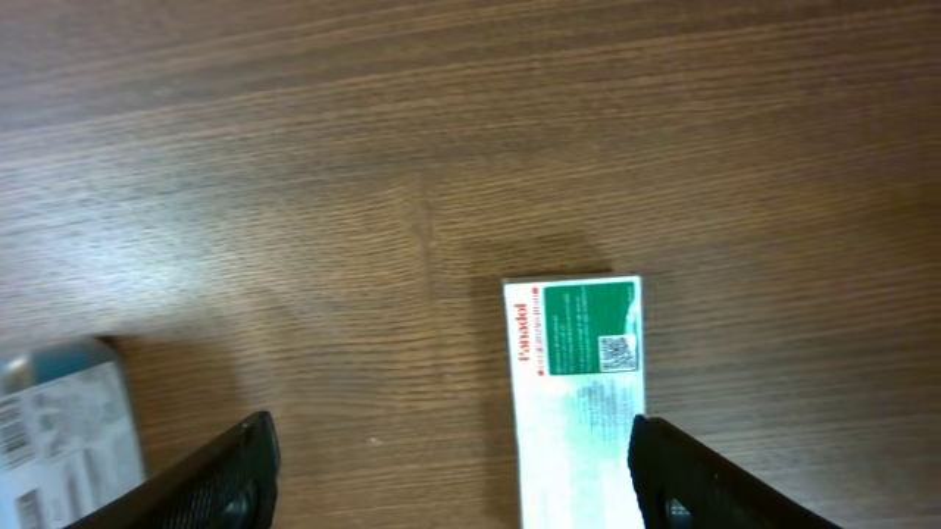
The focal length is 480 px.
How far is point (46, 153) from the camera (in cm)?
21.2
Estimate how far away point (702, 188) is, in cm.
20.4
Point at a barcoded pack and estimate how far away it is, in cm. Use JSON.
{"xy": [66, 426], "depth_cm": 17.7}
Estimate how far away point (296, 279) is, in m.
0.211
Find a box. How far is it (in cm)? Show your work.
Position in the image: (578, 394)
Edges: (513, 404), (645, 401)
Span in pixels = √((645 − 513)² + (404 − 401)²) = 132 px
True span ≈ 5.1 cm
Distance from the camera = focal length × true span ÷ span in pixels = 480 × 5.1 ÷ 132 = 18.5 cm
